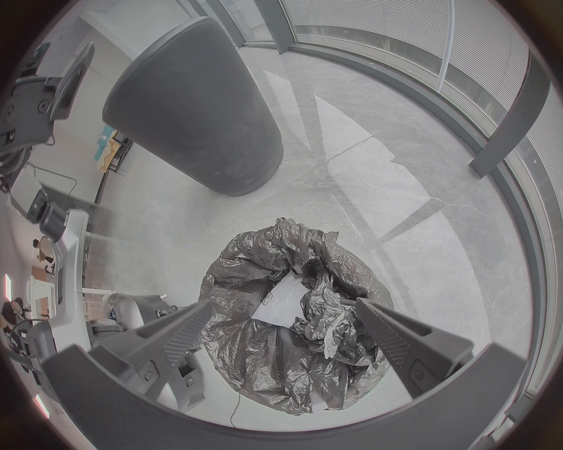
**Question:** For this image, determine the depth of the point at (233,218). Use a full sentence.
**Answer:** In camera coordinates, the point at (233,218) has a depth of 0.500 m.

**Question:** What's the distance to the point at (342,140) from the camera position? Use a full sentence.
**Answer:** The picture puts the point at (342,140) at a depth of 0.431 m.

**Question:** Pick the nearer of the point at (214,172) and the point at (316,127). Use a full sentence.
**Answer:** The point at (214,172) and the point at (316,127) differ in depth, and the closer of them is the point at (214,172).

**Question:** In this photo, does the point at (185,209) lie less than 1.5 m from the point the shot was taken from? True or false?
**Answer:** True

